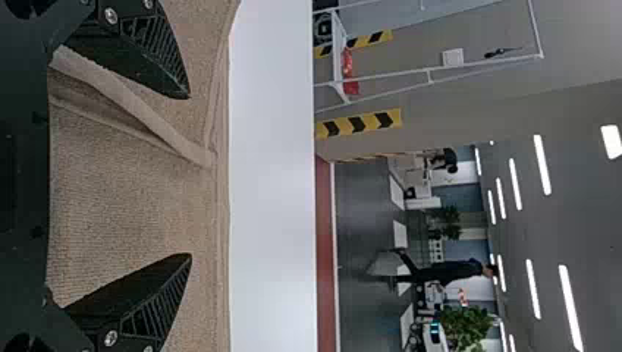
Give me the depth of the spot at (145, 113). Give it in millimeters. Maybe 213 millimeters.
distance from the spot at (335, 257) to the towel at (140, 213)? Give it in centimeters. Somewhere around 279.2 centimeters.
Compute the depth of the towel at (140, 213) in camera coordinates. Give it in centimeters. About 21.6 centimeters from the camera.
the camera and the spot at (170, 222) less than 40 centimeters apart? Yes
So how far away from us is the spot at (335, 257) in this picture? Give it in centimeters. It's about 289.6 centimeters away.
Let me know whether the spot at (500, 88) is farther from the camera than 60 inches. Yes
